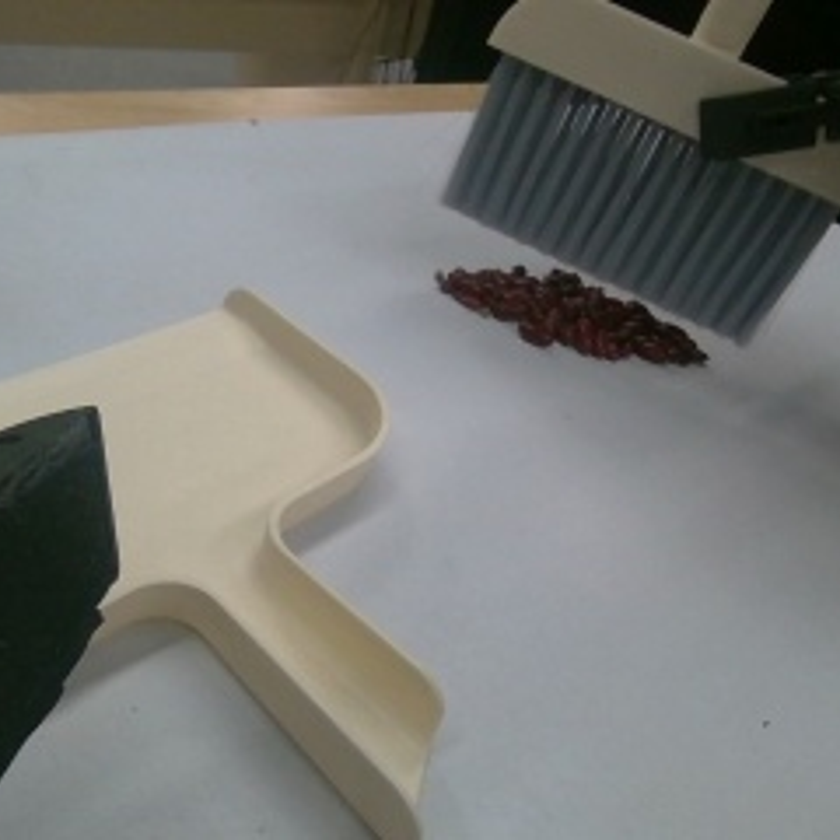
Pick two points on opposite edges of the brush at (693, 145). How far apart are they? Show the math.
True span ~ 14.6 cm
Endpoints: (504, 58), (838, 212)
Span in pixels = sqrt((838 - 504)**2 + (212 - 58)**2) = 368 px
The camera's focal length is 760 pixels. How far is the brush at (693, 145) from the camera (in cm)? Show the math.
Depth = focal length * true span / span in pixels = 760 * 14.6 / 368 = 30.2 cm
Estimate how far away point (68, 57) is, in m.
1.422
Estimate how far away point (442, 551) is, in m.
0.238
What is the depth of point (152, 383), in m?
0.261
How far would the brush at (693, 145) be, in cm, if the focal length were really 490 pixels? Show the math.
Depth = focal length * true span / span in pixels = 490 * 14.6 / 368 = 19.4 cm
